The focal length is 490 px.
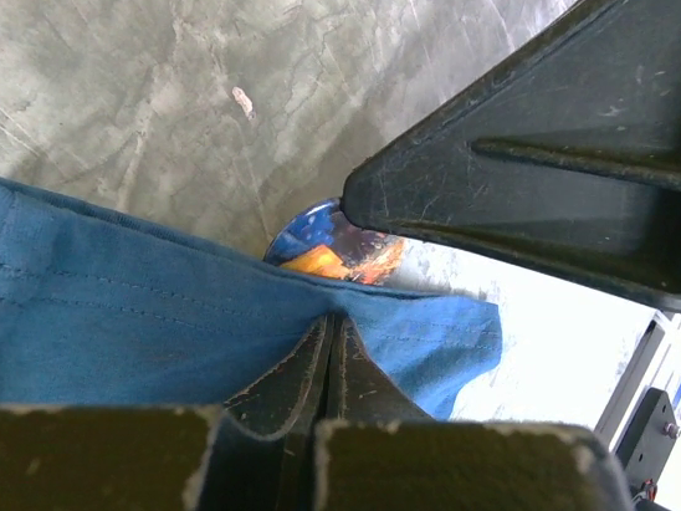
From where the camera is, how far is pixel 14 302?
0.098m

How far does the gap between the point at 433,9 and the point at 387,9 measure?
21 mm

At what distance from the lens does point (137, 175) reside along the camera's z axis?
11.5 centimetres

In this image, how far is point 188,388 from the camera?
12.3 cm

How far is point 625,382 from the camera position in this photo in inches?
12.16

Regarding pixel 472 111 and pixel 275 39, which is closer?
pixel 472 111

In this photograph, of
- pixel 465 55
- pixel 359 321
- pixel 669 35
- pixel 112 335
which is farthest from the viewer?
pixel 465 55

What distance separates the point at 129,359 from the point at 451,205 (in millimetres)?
83

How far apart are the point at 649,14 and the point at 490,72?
0.029m

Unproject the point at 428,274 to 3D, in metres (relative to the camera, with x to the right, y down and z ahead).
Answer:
(0.032, 0.007, 0.178)

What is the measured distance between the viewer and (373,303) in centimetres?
15.1

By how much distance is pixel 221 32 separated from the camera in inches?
4.79

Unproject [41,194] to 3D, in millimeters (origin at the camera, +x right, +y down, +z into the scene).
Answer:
(-62, -13, 102)

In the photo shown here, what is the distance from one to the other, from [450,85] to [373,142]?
41mm

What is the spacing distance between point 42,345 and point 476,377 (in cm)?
14.6

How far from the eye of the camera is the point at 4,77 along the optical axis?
0.098 meters

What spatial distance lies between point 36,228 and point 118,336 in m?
0.029

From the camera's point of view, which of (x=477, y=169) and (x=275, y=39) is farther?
(x=275, y=39)

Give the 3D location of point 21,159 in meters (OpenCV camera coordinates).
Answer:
(-0.065, -0.020, 0.101)

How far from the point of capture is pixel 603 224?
103mm

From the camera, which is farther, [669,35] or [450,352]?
[450,352]

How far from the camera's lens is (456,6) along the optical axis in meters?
0.168

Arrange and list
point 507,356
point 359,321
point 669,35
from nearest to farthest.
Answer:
point 669,35, point 359,321, point 507,356
